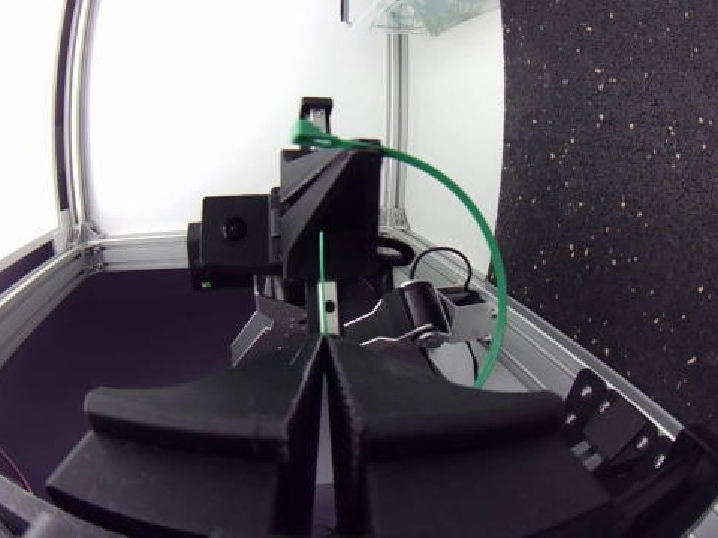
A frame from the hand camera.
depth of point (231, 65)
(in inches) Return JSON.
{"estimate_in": 23.9}

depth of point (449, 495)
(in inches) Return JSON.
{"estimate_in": 1.3}

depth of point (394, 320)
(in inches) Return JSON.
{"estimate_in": 16.0}

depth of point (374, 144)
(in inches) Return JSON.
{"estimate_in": 4.3}

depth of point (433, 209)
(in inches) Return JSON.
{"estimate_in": 26.0}

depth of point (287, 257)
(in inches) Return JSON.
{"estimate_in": 6.2}

